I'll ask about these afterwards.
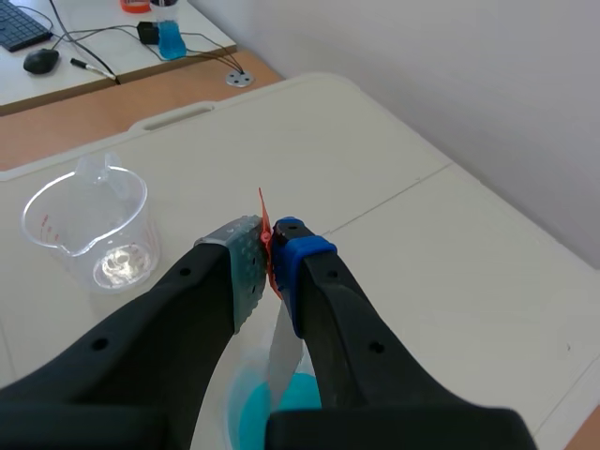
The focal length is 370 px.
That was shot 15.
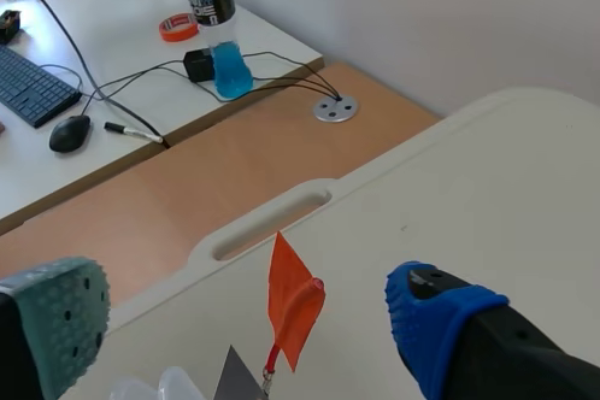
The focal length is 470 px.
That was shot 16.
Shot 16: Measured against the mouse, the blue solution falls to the right in the image.
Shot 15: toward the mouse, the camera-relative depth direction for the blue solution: farther
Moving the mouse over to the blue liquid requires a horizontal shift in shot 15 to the right.
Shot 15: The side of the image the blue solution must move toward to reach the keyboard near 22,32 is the left.
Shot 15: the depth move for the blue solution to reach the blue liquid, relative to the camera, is farther
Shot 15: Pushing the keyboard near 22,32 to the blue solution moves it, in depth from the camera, closer
